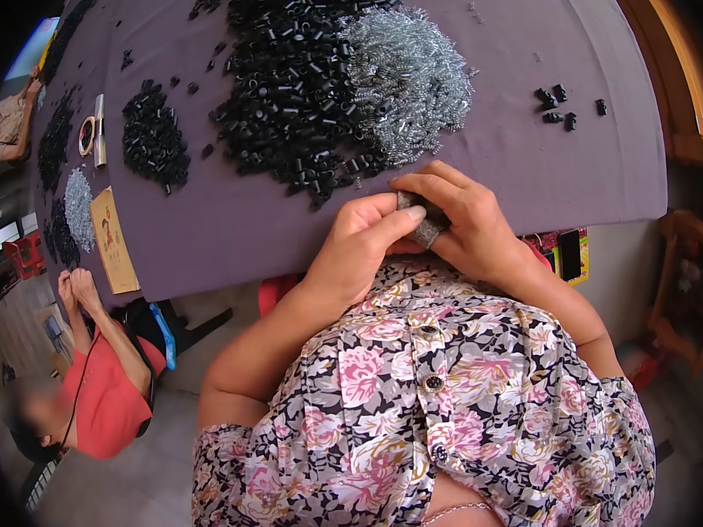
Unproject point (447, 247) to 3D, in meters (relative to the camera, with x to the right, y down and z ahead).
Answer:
(0.080, -0.014, 0.218)

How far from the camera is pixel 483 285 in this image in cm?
26.1

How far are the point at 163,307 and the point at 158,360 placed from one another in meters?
0.18

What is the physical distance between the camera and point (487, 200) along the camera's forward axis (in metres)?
0.19

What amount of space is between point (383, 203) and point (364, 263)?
59 millimetres

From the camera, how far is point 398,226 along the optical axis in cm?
20.4

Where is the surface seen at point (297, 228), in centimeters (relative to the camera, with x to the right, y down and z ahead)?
(-6.1, -4.0, 30.1)

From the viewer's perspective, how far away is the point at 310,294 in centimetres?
22.4

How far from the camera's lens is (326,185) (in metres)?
0.26

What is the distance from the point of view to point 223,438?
0.601 ft

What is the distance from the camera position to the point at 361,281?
8.36 inches

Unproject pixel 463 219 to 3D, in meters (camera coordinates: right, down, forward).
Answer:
(0.085, -0.034, 0.191)

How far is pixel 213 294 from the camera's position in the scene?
110.8 cm

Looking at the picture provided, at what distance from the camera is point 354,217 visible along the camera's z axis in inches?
8.69

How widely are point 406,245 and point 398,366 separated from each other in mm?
137

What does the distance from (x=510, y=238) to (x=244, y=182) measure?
0.950 feet

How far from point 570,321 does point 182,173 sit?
49.5 cm
